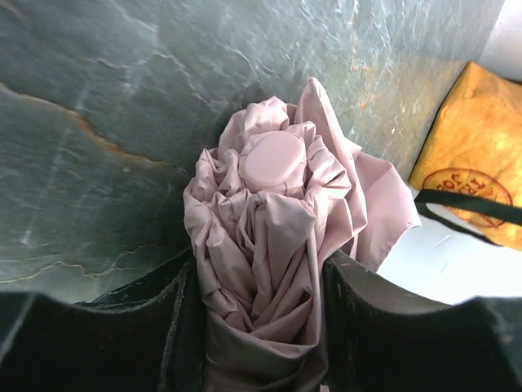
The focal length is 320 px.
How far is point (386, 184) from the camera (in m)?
0.149
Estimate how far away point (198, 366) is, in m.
0.107
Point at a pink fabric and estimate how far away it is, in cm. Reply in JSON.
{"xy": [263, 242], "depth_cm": 10.6}
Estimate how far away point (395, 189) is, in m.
0.146
